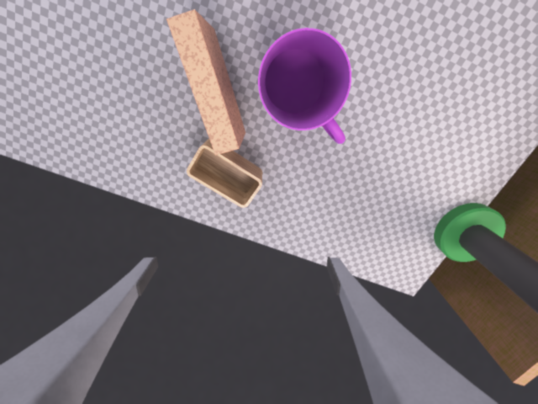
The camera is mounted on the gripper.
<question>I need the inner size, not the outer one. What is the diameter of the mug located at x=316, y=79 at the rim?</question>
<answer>approx. 7.6 centimetres</answer>
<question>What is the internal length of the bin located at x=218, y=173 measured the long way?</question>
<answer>approx. 7.8 centimetres</answer>
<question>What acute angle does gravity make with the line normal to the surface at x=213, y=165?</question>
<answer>approx. 0 degrees</answer>
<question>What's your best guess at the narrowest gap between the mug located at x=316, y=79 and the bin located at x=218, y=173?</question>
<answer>approx. 7.2 centimetres</answer>
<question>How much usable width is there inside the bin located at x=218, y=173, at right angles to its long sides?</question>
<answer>approx. 3.7 centimetres</answer>
